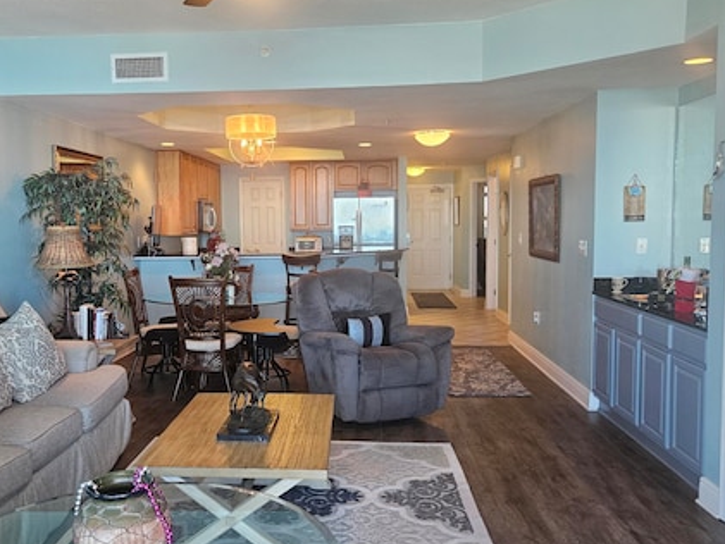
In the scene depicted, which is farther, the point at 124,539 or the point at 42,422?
the point at 42,422

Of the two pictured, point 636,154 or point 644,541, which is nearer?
point 644,541

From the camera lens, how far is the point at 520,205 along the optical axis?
7559 mm

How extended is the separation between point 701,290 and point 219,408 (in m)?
2.68

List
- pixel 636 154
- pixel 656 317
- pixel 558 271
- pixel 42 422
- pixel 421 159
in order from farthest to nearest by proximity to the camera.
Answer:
pixel 421 159 > pixel 558 271 > pixel 636 154 > pixel 656 317 > pixel 42 422

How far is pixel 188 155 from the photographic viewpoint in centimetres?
841

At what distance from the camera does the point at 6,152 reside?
4.65 m

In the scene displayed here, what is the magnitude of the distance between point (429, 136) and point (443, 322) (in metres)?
3.10

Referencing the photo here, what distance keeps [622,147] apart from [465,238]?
799 cm

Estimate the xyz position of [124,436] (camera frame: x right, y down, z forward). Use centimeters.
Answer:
(-142, 98, 404)

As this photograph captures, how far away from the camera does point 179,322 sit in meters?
5.13

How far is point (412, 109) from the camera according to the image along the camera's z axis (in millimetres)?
5508

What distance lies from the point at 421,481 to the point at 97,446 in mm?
1705

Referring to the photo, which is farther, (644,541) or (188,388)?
(188,388)

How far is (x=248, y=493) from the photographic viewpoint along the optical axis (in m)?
2.24

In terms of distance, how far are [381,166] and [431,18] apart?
5.19 meters

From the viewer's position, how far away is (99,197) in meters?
4.78

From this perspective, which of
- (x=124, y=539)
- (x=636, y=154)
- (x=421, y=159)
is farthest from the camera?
(x=421, y=159)

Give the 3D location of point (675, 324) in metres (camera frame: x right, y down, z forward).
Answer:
(1.63, 0.28, 3.87)

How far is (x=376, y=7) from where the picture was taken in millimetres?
4084

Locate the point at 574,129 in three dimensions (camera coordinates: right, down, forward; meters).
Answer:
(1.61, -1.09, 5.62)

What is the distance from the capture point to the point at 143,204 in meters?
7.61

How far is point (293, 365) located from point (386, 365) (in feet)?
7.26
